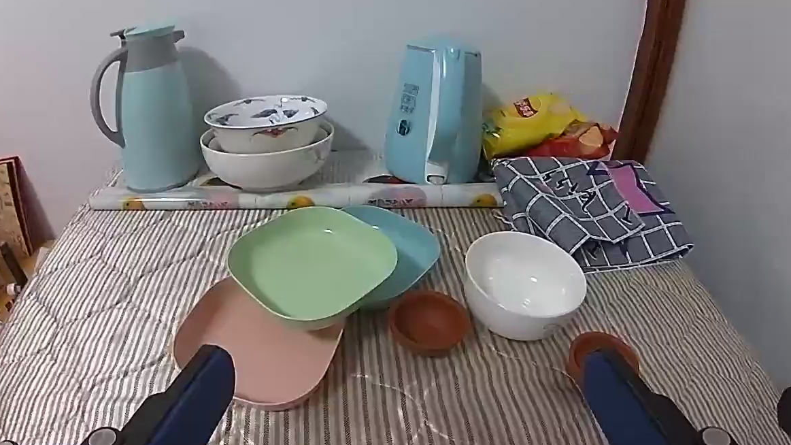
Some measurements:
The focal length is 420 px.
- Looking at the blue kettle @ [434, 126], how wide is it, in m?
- approx. 0.129 metres
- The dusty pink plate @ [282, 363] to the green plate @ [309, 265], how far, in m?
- approx. 0.103 metres
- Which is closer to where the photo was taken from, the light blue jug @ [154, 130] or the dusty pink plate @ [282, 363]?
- the dusty pink plate
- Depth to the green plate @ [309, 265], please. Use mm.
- approx. 400 millimetres
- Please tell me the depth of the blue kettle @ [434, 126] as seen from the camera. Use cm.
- approx. 53.7 centimetres
